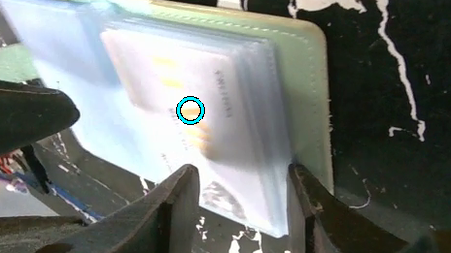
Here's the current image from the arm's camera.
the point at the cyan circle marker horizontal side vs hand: Left
